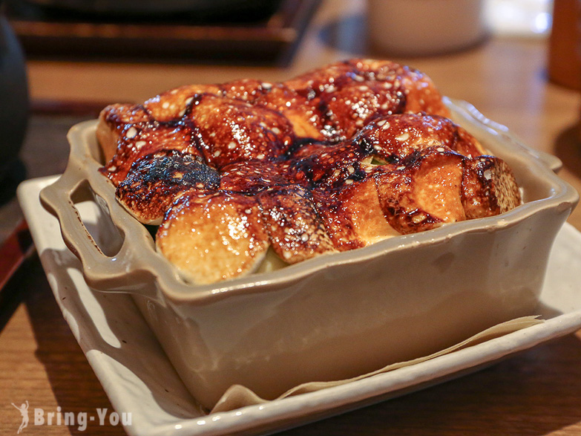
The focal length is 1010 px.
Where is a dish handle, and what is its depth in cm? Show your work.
Location: (91, 251)
Edges: (57, 180), (159, 301)
Apparent size = √((159 - 57)² + (301 - 180)²) = 158 px
Actual size ≈ 5.0 cm
Distance from the camera = focal length · actual size / apparent size = 1010 · 5.0 / 158 = 32.0 cm
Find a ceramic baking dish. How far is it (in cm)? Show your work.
Location: (326, 287)
Edges: (92, 287), (545, 265)
Apparent size = √((545 - 92)² + (287 - 265)²) = 454 px
Actual size ≈ 14.2 cm
Distance from the camera = focal length · actual size / apparent size = 1010 · 14.2 / 454 = 31.6 cm
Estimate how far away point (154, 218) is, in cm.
31.9
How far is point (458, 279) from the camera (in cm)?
32.5
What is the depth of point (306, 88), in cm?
38.4
